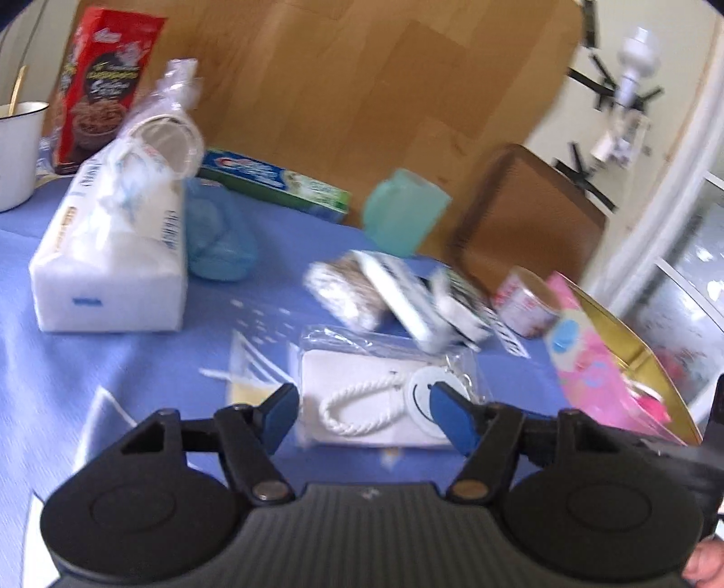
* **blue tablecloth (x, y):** 113,362
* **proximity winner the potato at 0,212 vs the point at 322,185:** Not in the image
